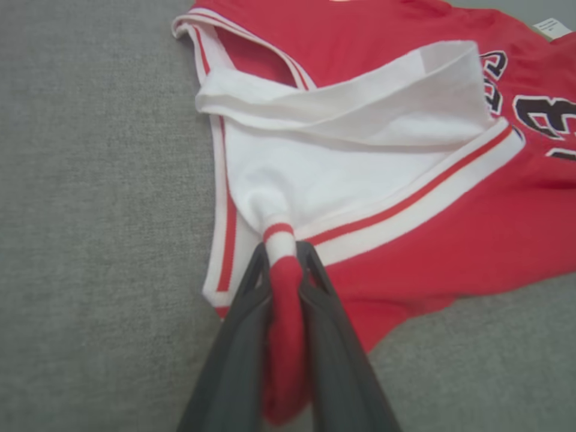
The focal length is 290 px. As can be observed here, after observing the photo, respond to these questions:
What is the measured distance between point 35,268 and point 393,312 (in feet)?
0.42

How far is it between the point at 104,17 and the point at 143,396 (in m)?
0.19

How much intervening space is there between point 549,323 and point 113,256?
192 mm

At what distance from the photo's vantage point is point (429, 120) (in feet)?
0.49

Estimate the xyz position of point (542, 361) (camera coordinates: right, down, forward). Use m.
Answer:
(0.115, 0.066, 0.124)

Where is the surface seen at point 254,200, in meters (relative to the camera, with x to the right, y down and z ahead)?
(-0.013, -0.006, 0.116)

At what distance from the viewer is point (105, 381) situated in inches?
3.37

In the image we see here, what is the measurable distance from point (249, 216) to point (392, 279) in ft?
0.20

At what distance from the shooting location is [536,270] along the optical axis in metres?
0.14

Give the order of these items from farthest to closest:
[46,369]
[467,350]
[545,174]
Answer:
1. [545,174]
2. [467,350]
3. [46,369]

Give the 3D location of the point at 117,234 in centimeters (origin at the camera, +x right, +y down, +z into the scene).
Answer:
(-6.1, 0.7, 10.6)

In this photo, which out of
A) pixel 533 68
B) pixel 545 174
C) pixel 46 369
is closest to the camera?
pixel 46 369

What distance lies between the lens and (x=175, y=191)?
0.12 metres

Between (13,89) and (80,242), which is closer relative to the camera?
(80,242)

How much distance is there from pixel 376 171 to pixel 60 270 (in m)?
0.13

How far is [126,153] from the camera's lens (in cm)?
12.1

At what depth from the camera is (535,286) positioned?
0.14 meters

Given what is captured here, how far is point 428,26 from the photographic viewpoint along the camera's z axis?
0.703 ft

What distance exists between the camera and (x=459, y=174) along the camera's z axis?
143mm

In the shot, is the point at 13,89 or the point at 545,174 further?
the point at 545,174

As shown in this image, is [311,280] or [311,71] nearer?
[311,280]

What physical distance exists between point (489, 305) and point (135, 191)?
0.519 feet

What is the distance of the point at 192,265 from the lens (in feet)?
0.35
